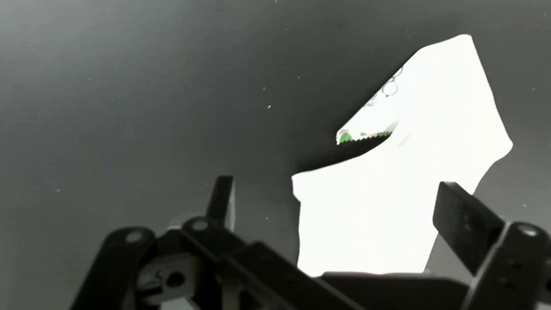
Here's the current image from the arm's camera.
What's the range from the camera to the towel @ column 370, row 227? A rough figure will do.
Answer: The towel @ column 370, row 227 sits about 30 cm away.
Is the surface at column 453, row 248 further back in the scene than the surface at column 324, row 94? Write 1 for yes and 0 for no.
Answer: 0
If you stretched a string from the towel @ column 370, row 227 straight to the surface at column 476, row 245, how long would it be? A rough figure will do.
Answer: They're about 17 cm apart.
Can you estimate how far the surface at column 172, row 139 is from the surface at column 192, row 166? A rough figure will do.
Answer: Estimated: 3 cm.
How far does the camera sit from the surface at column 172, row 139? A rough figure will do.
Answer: It's about 28 cm away.
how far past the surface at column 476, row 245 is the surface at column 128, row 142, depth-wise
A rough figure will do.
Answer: Roughly 15 cm farther from the camera.
